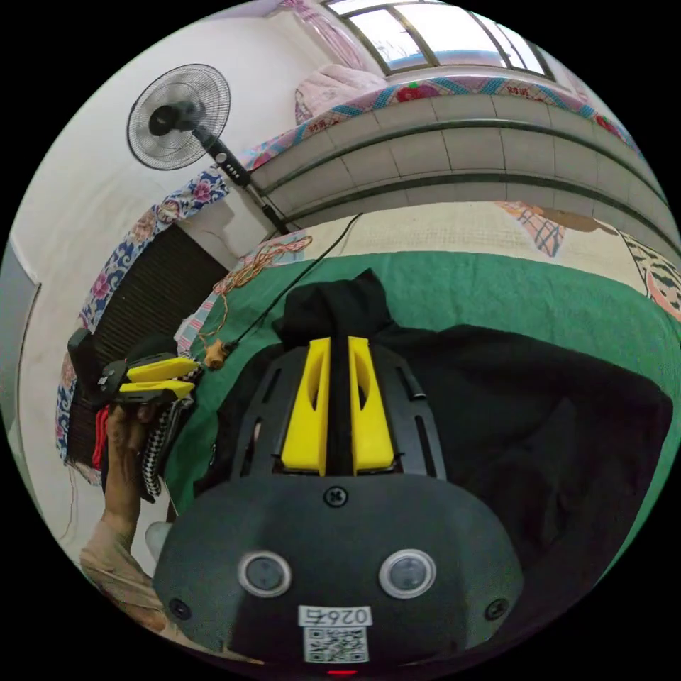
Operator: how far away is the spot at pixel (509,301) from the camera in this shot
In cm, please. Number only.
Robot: 21.4
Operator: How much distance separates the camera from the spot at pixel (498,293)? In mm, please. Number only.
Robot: 228
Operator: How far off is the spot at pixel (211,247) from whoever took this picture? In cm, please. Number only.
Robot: 94.7
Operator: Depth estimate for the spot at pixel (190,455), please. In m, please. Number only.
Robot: 0.403
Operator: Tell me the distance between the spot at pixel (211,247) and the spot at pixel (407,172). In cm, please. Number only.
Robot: 113.3
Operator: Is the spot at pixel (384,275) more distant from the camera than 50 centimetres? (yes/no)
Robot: No.
